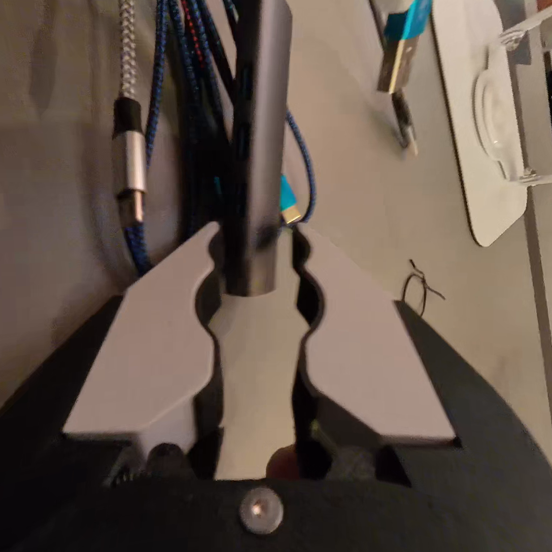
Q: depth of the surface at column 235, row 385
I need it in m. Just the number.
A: 0.159
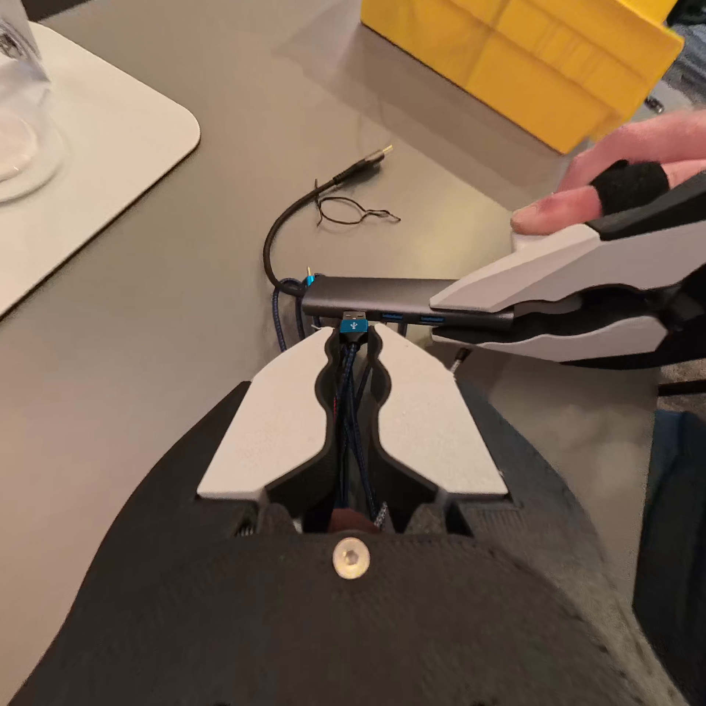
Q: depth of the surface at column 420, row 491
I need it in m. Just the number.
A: 0.064
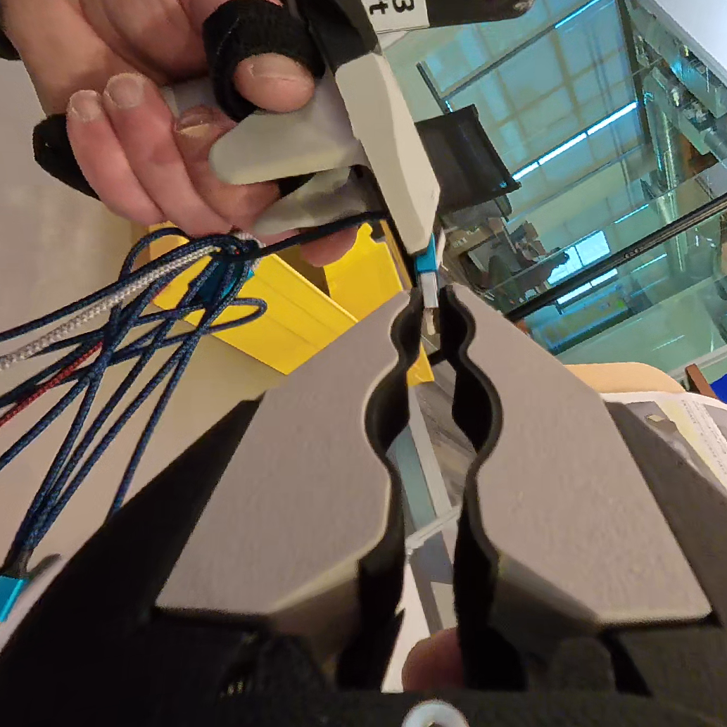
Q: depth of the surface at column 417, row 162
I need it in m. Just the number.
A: 0.156
